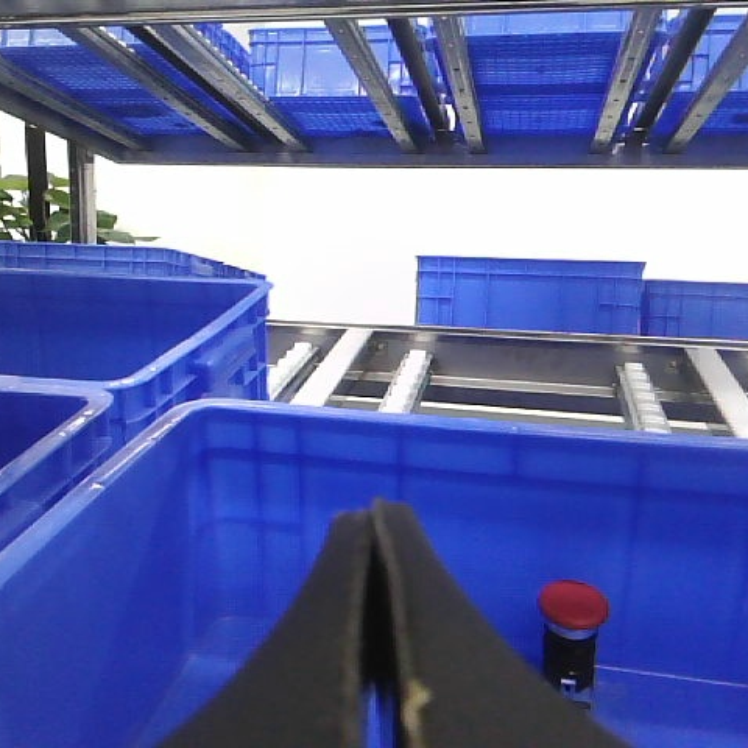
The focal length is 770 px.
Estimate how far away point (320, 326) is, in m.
1.193
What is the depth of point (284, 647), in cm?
7.8
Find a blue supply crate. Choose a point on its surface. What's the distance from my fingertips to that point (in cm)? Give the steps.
Where the fingertips would meet: at (378, 566), depth ≈ 11.7 cm
Blue supply crate: at (465, 292), depth ≈ 154.1 cm
Ahead = object depth − fingertip depth = 154.1 − 11.7 = 142.4 cm
Right of the fingertips ≈ 21.2 cm
Down from the fingertips ≈ -16.1 cm
Total distance = √(ahead² + right² + down²) = √(142.4² + 21.2² + (-16.1)²) = 144.9 cm
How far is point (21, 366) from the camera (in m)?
0.906
